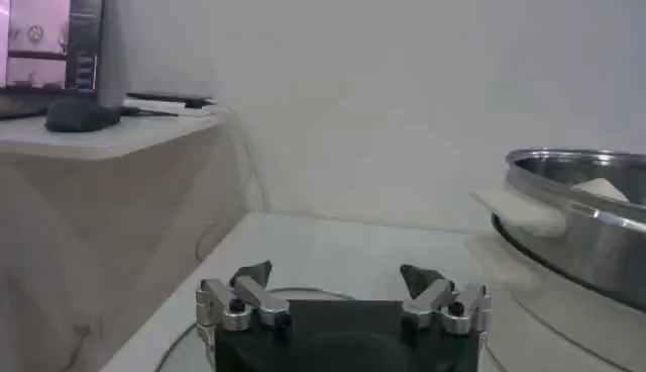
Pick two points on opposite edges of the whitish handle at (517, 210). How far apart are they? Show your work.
Actual size ≈ 8.4 cm
Endpoints: (476, 192), (564, 230)
Size in the image = √((564 − 476)² + (230 − 192)²) = 96 px
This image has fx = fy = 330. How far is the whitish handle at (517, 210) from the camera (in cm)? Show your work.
Depth = focal length × actual size / size in the image = 330 × 8.4 / 96 = 28.9 cm
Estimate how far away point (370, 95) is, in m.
0.637
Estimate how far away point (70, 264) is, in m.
0.853
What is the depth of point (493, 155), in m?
0.628
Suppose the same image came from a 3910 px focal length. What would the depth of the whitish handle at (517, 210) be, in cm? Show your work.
Depth = focal length × actual size / size in the image = 3910 × 8.4 / 96 = 342.1 cm
